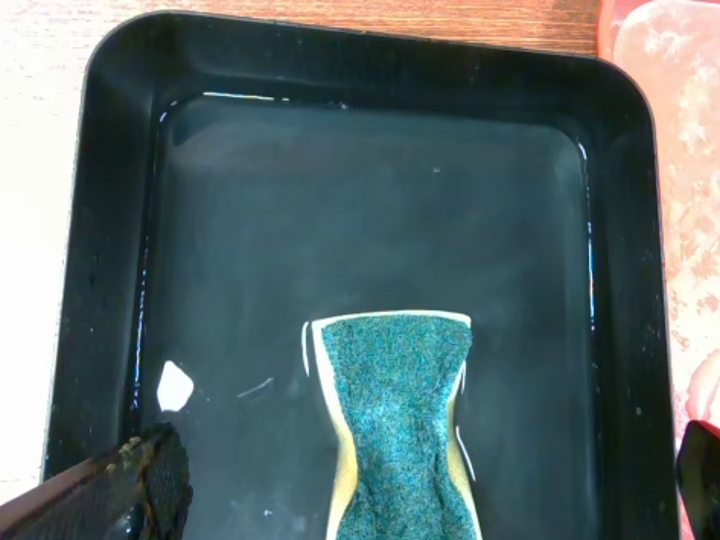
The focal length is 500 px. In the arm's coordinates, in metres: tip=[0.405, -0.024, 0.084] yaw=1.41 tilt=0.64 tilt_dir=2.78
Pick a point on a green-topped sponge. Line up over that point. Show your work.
Green-topped sponge: pixel (401, 434)
Spot straight below the gripper: (398, 414)
Offset right in the image ~ 0.000 m
Offset up in the image ~ -0.006 m
Image right, in the arm's axes = (cos(yaw), sin(yaw)) = (cos(1.41), sin(1.41)) = (0.160, 0.987)
Image up, in the arm's axes = (-sin(yaw), cos(yaw)) = (-0.987, 0.160)
Move = offset right * image right + offset up * image up = 0.000 * (0.160, 0.987) + (-0.006) * (-0.987, 0.160) = (0.006, -0.001) m
New position = tip + move = (0.405, -0.024) + (0.006, -0.001) = (0.411, -0.025) m
Length of the move = sqrt(0.006**2 + (-0.001)**2) = 0.006 m
Lined up to begin with (within 0.02 m)? 0.006 < 0.02, so yes
